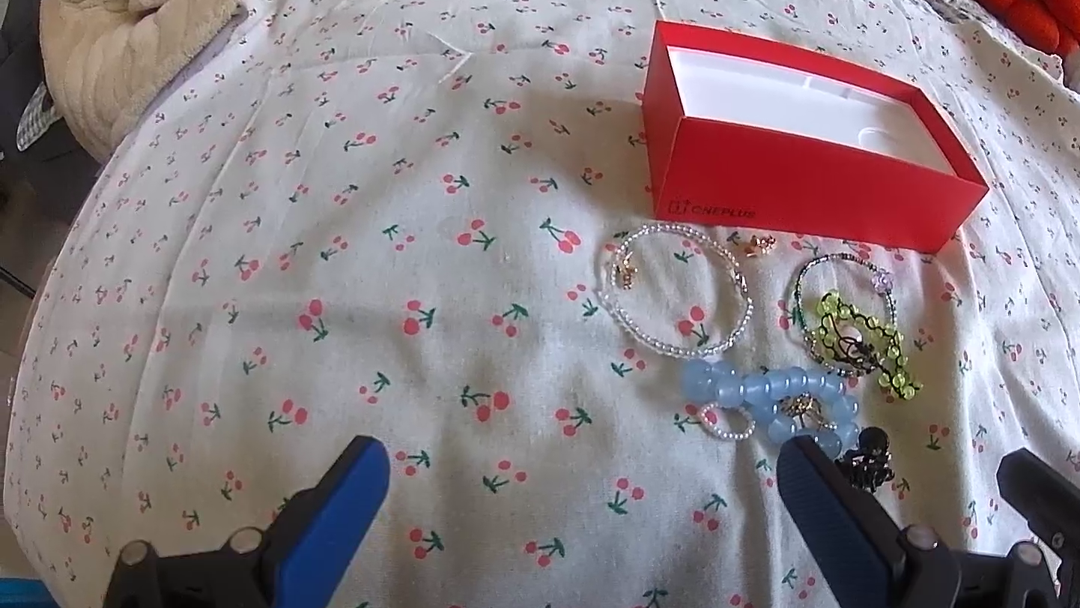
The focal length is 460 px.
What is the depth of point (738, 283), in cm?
19.4
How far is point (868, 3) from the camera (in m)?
0.323
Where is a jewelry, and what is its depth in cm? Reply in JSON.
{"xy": [622, 274], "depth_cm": 19.4}
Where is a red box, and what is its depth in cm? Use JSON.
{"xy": [759, 131], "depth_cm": 15.9}
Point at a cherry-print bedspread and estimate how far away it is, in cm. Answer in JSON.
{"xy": [368, 219], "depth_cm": 18.9}
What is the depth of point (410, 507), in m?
0.140
